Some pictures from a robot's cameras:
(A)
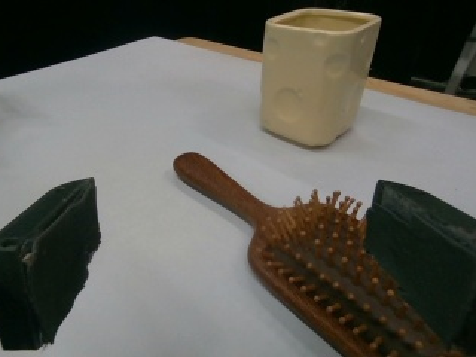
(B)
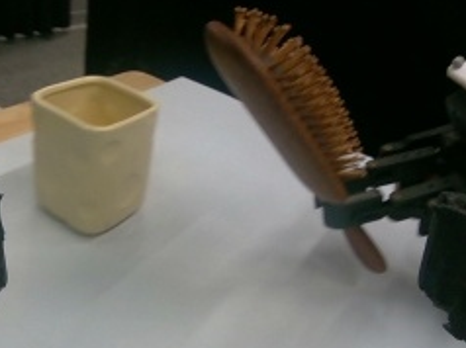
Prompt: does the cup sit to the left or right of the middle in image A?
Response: Right.

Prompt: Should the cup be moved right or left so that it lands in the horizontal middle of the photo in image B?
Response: Right.

